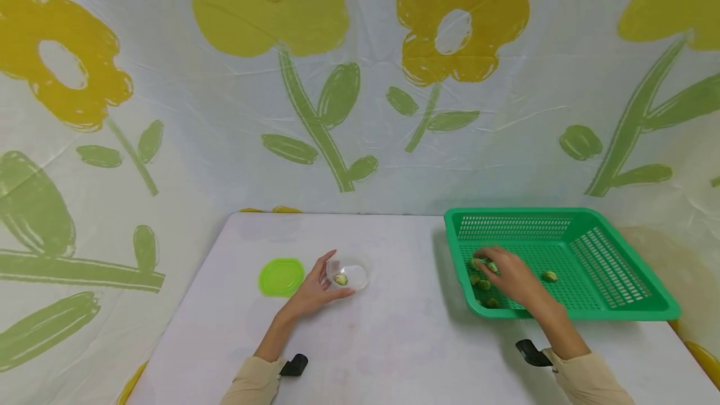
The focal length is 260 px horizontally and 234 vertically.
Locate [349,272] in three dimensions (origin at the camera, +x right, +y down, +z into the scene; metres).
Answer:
(-0.022, 0.183, 0.618)

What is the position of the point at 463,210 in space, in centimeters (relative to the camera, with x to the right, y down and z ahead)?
(23.5, 2.1, 59.5)

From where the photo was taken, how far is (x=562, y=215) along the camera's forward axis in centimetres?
60.2

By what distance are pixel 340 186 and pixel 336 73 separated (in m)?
0.296

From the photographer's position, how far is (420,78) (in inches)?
17.64

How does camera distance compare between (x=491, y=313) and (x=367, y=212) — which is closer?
(x=491, y=313)

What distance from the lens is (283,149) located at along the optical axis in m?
0.558

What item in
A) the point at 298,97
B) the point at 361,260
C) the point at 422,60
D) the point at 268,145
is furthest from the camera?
the point at 361,260

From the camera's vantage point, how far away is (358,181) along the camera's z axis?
2.106 feet

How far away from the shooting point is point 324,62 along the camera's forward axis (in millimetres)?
439

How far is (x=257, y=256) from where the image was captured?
2.147 feet

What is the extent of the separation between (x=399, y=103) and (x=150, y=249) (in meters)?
0.544

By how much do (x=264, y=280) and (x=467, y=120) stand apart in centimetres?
58.1

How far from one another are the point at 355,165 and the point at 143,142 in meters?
0.404

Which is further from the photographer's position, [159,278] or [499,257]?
[159,278]

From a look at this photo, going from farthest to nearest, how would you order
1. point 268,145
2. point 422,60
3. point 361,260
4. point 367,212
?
point 367,212, point 361,260, point 268,145, point 422,60

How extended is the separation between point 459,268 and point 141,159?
625 mm

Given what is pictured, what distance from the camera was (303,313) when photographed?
47.8 centimetres

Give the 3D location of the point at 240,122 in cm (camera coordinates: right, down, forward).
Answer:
(-23.4, -17.5, 52.0)

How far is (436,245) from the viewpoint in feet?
2.164

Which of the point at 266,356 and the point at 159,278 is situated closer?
the point at 266,356

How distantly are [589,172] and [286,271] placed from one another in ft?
2.444

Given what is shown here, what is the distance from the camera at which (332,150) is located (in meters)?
0.580
